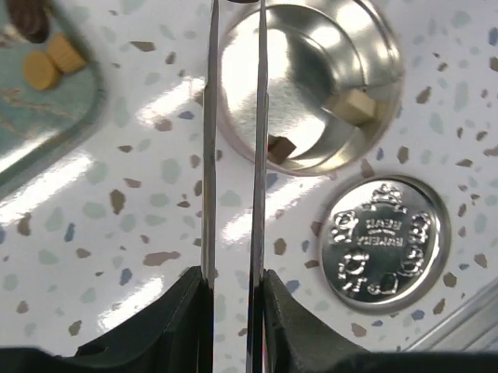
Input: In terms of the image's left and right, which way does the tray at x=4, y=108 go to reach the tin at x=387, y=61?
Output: Right.
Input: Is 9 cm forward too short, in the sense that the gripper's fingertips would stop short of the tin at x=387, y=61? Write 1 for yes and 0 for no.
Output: 1
